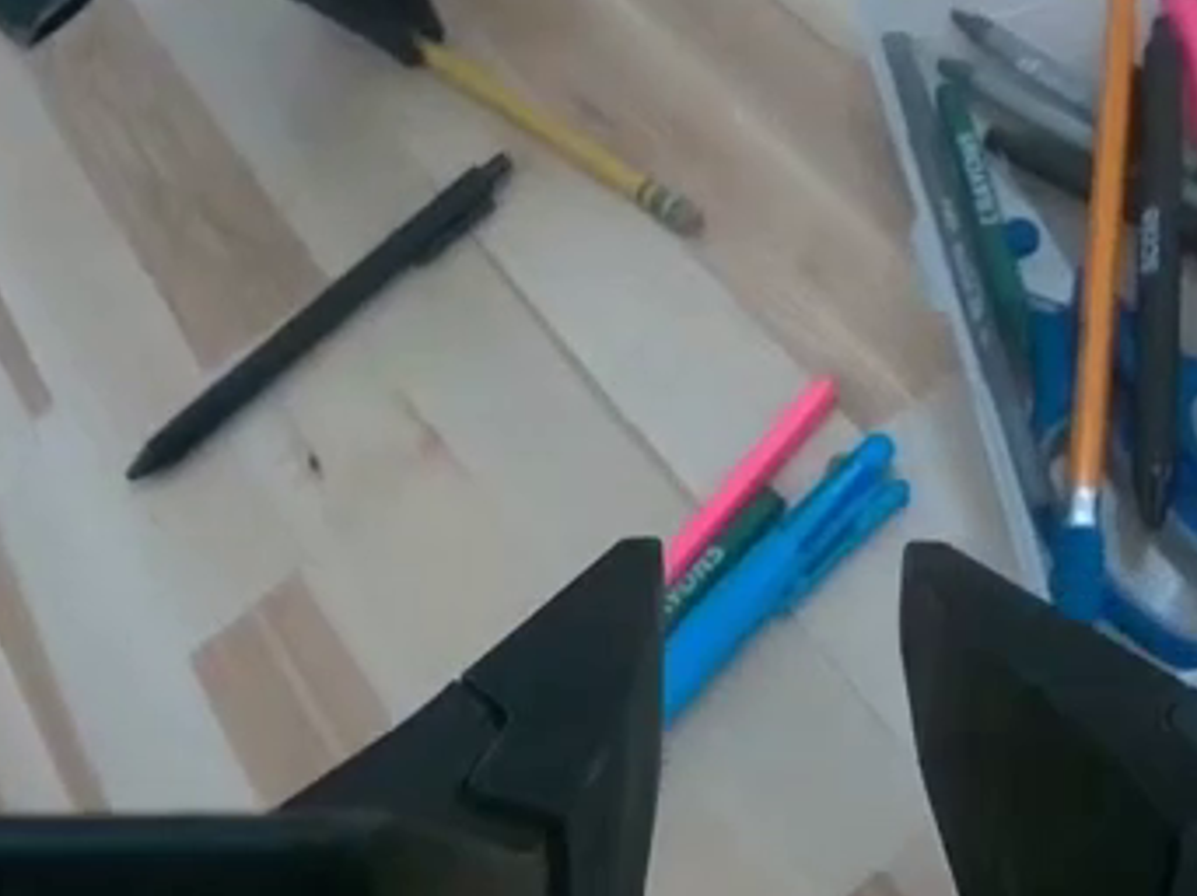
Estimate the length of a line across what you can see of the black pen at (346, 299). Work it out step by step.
Actual size ≈ 14.4 cm
Endpoints: (132, 477), (510, 165)
Size in pixels = √((510 − 132)² + (477 − 165)²) = 490 px
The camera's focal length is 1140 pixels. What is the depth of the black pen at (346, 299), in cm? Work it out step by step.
Depth = focal length × actual size / size in pixels = 1140 × 14.4 / 490 = 33.5 cm
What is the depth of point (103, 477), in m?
0.34
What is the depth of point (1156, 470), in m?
0.26
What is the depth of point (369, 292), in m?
0.34
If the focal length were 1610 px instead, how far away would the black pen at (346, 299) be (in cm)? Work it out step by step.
Depth = focal length × actual size / size in pixels = 1610 × 14.4 / 490 = 47.3 cm
